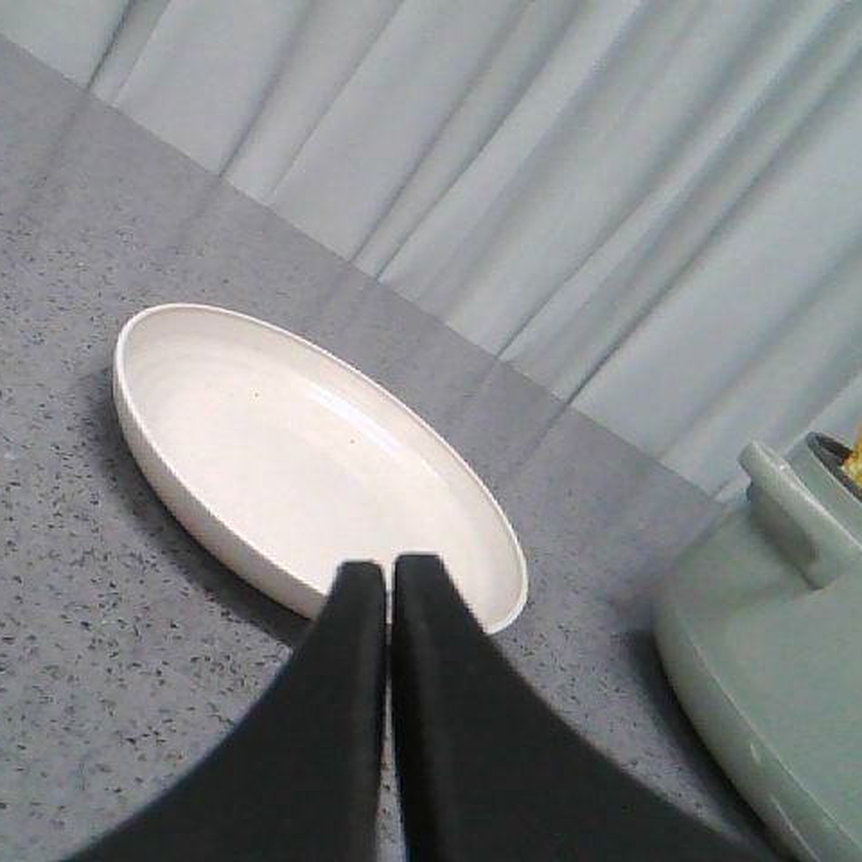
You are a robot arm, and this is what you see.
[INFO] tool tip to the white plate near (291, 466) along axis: 9.9 in.
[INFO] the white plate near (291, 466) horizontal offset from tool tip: 1.4 in to the left.
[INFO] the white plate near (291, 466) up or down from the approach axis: Down.
